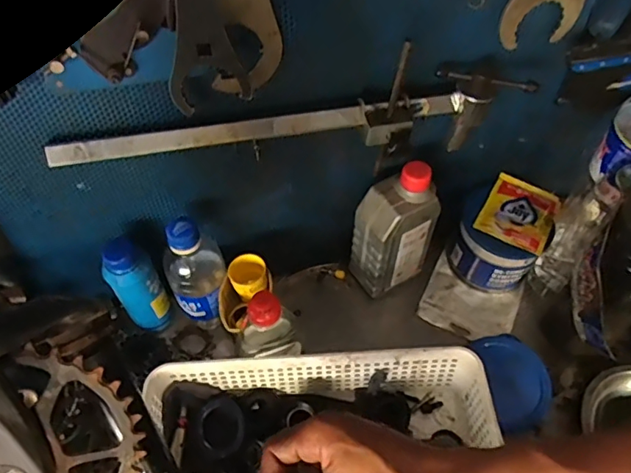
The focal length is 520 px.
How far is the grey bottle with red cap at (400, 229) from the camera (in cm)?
59.3
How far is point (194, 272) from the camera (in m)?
0.529
